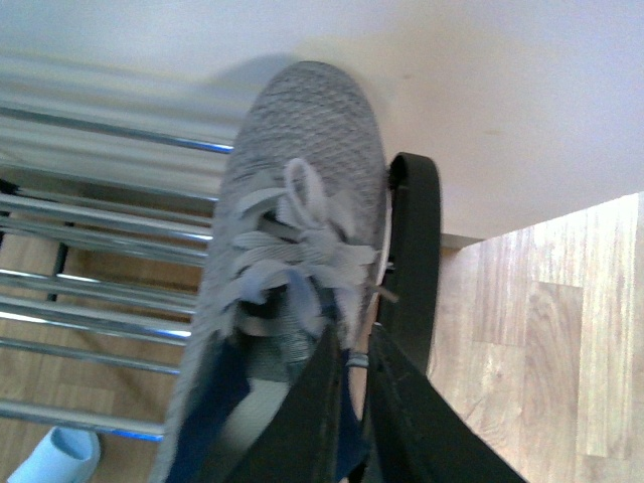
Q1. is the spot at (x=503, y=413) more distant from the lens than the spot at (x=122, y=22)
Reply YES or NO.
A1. YES

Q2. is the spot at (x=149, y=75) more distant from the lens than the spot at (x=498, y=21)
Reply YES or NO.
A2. YES

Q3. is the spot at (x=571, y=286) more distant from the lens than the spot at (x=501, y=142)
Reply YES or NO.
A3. YES

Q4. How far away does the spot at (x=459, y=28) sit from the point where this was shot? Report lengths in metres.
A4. approx. 0.177 m

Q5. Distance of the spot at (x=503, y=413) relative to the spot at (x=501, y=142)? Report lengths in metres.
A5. approx. 0.601 m

